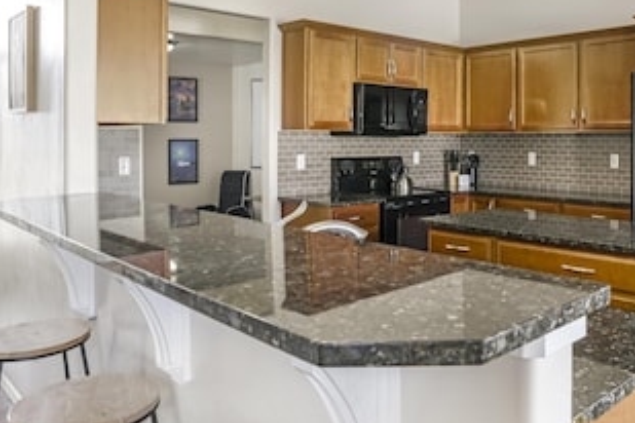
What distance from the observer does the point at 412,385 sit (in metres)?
1.00

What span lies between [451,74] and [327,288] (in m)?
4.64

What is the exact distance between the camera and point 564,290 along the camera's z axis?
97cm

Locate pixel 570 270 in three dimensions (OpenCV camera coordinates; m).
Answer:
(1.10, 0.26, 2.51)

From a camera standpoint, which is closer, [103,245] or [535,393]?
[535,393]

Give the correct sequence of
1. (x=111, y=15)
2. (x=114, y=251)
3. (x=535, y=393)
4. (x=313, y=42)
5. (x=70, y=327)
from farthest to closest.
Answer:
(x=313, y=42)
(x=111, y=15)
(x=70, y=327)
(x=114, y=251)
(x=535, y=393)

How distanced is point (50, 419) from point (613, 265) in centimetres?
200

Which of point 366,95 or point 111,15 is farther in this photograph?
point 366,95

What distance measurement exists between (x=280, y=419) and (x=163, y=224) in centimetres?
76

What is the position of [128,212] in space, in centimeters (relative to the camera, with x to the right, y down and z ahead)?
(-61, -1, 217)

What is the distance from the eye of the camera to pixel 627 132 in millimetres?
4422

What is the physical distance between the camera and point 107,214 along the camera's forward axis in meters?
2.11

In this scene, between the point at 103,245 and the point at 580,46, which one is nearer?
the point at 103,245

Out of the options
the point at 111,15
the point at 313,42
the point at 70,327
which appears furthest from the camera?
the point at 313,42

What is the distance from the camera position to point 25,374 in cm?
340

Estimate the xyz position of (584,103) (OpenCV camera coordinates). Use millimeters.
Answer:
(2138, -855, 4507)

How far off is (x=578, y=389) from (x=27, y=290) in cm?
278

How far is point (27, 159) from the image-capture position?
3273mm

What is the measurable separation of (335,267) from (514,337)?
0.52m

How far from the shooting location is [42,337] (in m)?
2.24

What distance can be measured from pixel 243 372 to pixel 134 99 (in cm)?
237

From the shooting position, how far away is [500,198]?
16.6 ft

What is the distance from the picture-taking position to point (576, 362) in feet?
4.44
